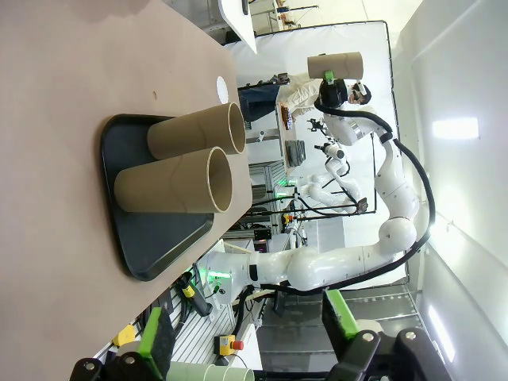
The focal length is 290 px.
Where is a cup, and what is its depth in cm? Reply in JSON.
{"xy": [217, 126], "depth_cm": 42.3}
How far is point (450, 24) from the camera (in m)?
2.034
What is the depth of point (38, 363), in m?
0.218
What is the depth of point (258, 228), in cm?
247.6
